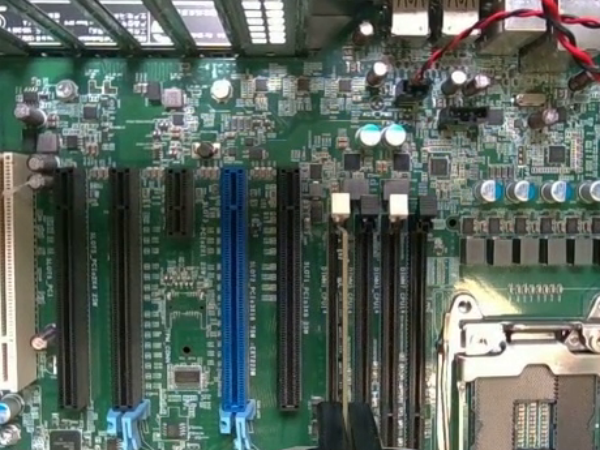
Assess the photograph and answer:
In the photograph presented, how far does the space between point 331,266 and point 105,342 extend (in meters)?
0.092

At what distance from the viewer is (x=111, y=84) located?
19.6cm

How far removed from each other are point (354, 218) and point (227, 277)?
0.052m

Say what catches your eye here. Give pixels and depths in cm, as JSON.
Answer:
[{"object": "CPU socket", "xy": [536, 395], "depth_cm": 19.8}]

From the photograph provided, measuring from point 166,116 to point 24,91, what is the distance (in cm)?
5.5

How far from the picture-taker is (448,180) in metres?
0.198

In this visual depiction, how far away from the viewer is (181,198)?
19.3cm

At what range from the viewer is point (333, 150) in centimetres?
19.8

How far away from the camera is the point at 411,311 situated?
19.8 centimetres

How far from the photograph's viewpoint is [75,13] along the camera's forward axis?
0.633ft

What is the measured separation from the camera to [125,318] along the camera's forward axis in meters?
0.197

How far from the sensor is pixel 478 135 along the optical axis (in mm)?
198

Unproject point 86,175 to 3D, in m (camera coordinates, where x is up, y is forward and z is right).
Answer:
(0.019, 0.197, -0.082)

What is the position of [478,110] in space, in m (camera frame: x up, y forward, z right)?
(0.043, 0.190, 0.066)

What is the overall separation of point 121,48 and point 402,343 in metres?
0.154
